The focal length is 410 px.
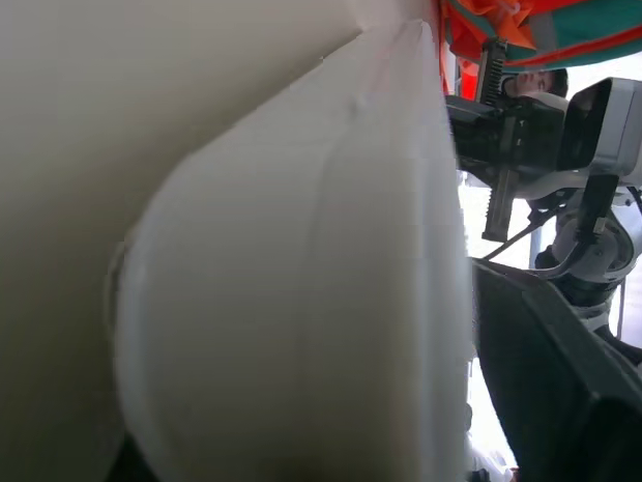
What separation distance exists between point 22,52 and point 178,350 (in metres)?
0.05

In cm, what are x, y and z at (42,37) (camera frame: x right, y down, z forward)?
(-4.3, -3.2, 6.3)

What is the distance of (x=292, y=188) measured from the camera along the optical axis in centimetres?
6.2

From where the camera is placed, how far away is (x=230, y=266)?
58 millimetres

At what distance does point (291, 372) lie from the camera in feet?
0.18

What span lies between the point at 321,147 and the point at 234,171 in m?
0.01

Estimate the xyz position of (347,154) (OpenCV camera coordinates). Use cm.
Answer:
(0.4, -1.4, 6.5)

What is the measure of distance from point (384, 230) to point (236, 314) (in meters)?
0.02

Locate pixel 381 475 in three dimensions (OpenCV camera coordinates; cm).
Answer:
(0.8, 3.0, 5.2)

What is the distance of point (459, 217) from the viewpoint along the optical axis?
0.212 ft

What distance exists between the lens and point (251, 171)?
6.6 cm

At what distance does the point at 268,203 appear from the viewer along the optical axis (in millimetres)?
61

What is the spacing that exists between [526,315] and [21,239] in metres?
0.08

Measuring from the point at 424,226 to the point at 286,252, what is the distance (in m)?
0.02

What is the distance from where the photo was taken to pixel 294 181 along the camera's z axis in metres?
0.06

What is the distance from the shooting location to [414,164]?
6.2 centimetres

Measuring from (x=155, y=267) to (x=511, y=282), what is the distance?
0.06 metres

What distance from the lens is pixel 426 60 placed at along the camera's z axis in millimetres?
106
